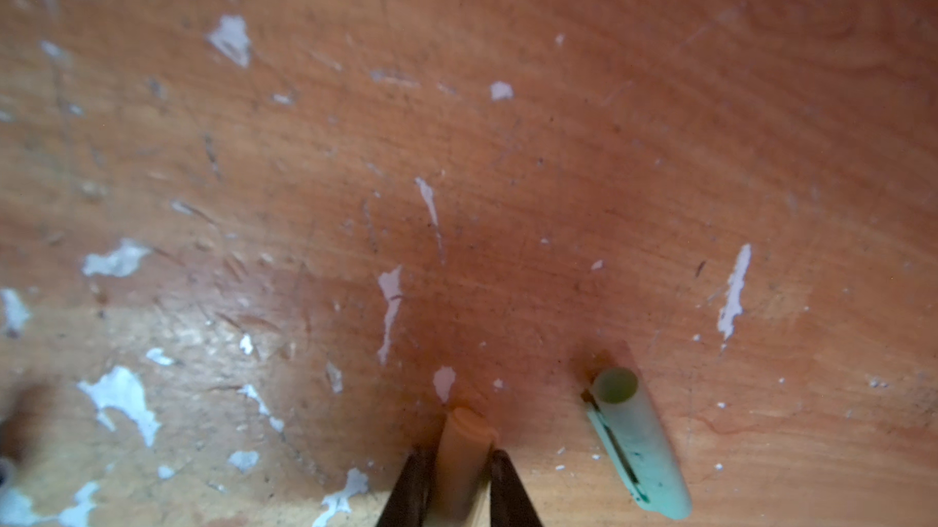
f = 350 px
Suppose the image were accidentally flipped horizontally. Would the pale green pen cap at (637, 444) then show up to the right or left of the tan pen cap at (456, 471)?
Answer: Left.
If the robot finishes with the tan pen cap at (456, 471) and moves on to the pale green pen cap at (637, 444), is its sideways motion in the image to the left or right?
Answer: Right.
